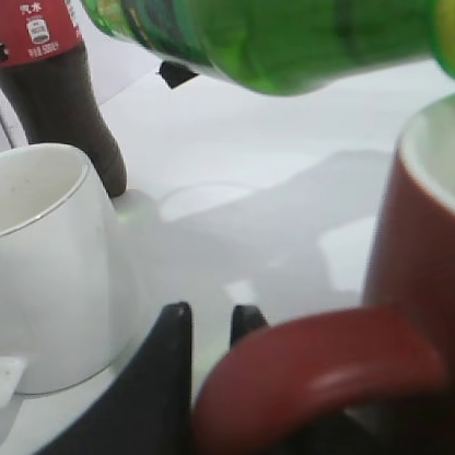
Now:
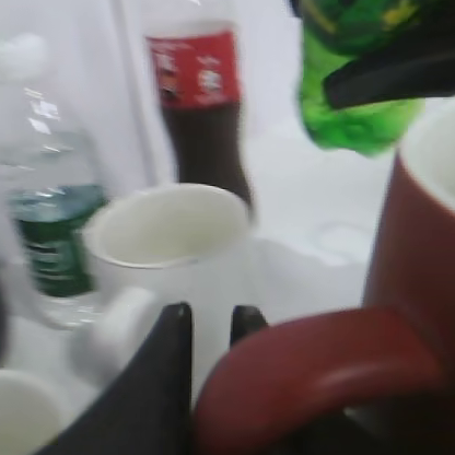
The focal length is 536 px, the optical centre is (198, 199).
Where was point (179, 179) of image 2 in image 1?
[33, 146]
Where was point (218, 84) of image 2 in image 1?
[49, 33]
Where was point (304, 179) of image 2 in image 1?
[176, 127]
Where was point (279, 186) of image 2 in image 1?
[151, 138]
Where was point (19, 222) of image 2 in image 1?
out of view
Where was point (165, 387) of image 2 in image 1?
on the gripper
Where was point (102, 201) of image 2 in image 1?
out of view
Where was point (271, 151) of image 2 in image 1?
[142, 104]
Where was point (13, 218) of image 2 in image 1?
out of view
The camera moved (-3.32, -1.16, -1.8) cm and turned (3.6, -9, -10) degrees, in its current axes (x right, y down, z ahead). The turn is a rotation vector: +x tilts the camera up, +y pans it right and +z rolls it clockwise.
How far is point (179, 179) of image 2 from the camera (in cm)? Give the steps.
Match in image 1: (33, 146)
Lens distortion: small
Corrected for the turn = (33, 146) rotated by (-3.6, 9, 10) degrees = (130, 161)
Disparity in x = 130 - 179 = -49 px
Pixels from centre = 130 - 198 = -68 px
Depth = (focal length * move right - pixels from centre * move ahead) / disparity = (536 * (-3.32) - (-68) * (-1.8)) / (-49) = (-1779.52 - 122.4) / (-49) = -1901.92 / (-49) = 38.8 cm
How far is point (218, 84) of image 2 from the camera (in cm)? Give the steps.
Match in image 1: (49, 33)
Lens distortion: small
Corrected for the turn = (49, 33) rotated by (-3.6, 9, 10) degrees = (165, 58)
Disparity in x = 165 - 218 = -53 px
Pixels from centre = 165 - 198 = -33 px
Depth = (focal length * move right - pixels from centre * move ahead) / disparity = (536 * (-3.32) - (-33) * (-1.8)) / (-53) = (-1779.52 - 59.4) / (-53) = -1838.92 / (-53) = 34.7 cm
